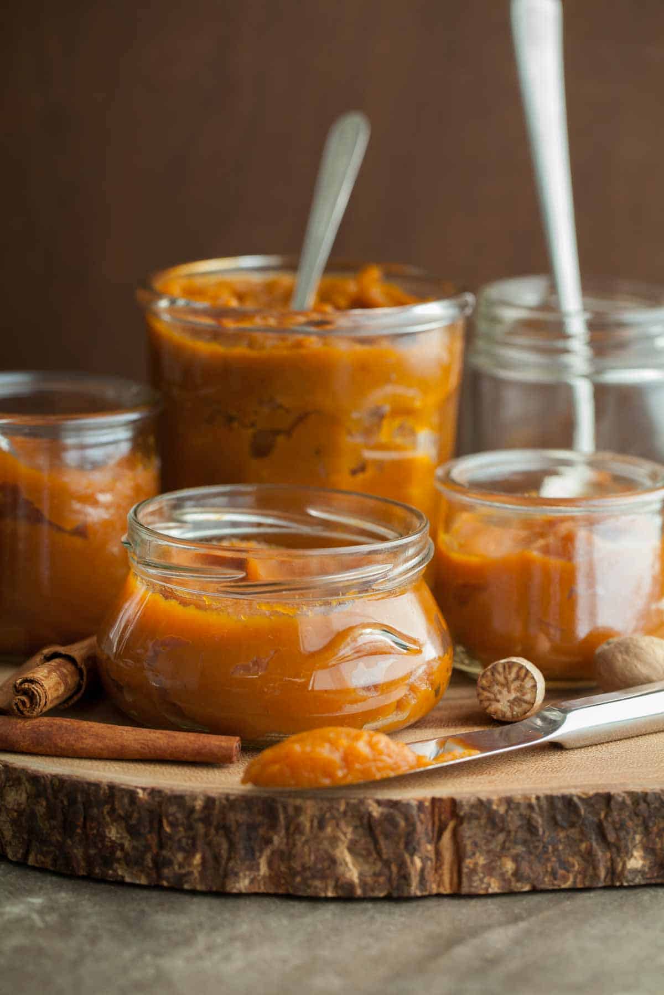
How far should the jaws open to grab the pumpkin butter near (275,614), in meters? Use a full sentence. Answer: A grasp on the pumpkin butter near (275,614) requires a jaw opening of about 0.094 m.
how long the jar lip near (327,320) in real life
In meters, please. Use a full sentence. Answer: Physically, the jar lip near (327,320) is about 0.108 m in length.
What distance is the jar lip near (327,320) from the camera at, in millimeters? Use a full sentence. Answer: The jar lip near (327,320) sits 588 mm from the camera.
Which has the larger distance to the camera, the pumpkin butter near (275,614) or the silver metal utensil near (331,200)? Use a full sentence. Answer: Measured from the camera, the farther of the pumpkin butter near (275,614) and the silver metal utensil near (331,200) is the silver metal utensil.
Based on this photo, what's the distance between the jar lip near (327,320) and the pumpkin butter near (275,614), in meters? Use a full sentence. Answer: The distance separating the jar lip near (327,320) and the pumpkin butter near (275,614) is roughly 0.113 m.
